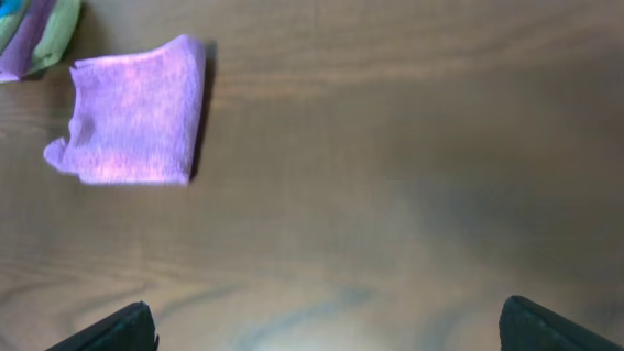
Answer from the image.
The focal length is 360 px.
How far ahead along the tool axis is the cloth near column 132, row 127 from the TCP?
a. 56.5 cm b. 112.7 cm c. 14.2 cm d. 28.3 cm
-> d
Which direction and how far sideways to align the fingertips with the cloth near column 132, row 127?
a. left by 19.1 cm b. right by 19.1 cm
-> a
